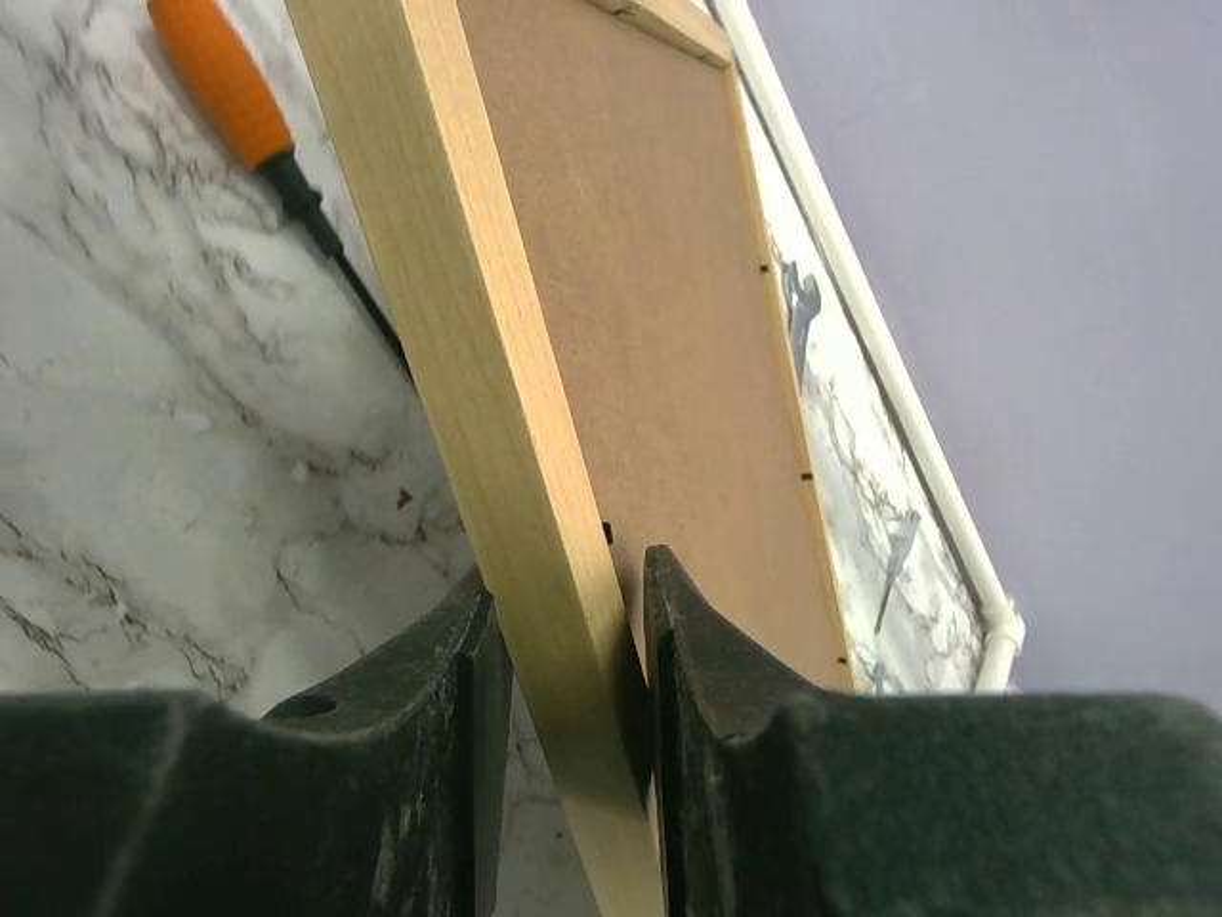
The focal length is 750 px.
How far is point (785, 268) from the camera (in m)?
0.618
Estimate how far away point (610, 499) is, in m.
0.147
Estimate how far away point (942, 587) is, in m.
0.716
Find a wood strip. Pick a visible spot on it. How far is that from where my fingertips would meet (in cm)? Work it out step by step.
Where the fingertips would meet: at (587, 562), depth ≈ 14.9 cm
Wood strip: at (392, 71), depth ≈ 9.4 cm
Forward = object depth − fingertip depth = 9.4 − 14.9 = -5.5 cm
Right of the fingertips ≈ -2.3 cm
Down from the fingertips ≈ -6.9 cm
Distance = √(forward² + right² + down²) = √((-5.5)² + (-2.3)² + (-6.9)²) = 9.1 cm
